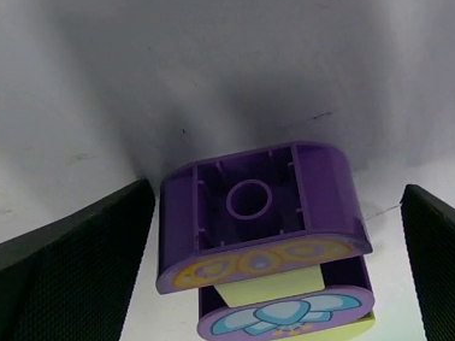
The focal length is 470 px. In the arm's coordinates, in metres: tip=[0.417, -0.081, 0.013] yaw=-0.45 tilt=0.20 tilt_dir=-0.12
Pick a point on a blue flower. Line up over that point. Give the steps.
Blue flower: at (279, 316)
Where the gripper would land: (274, 188)
Error right in the picture ≈ -0.003 m
Error up in the picture ≈ -0.040 m
Picture right, in the arm's axes = (cos(yaw), sin(yaw)) = (cos(-0.45), sin(-0.45)) = (0.900, -0.435)
Picture up, in the arm's axes = (-sin(yaw), cos(yaw)) = (0.435, 0.900)
Move = error right × picture right + error up × picture up = -0.003 × (0.900, -0.435) + (-0.040) × (0.435, 0.900) = (-0.020, -0.035) m
Target = tip + move = (0.417, -0.081) + (-0.020, -0.035) = (0.397, -0.116) m
Length of the move = √((-0.020)² + (-0.035)²) = 0.040 m
Lined up before moving (within 0.02 m)? 0.040 ≥ 0.02, so no
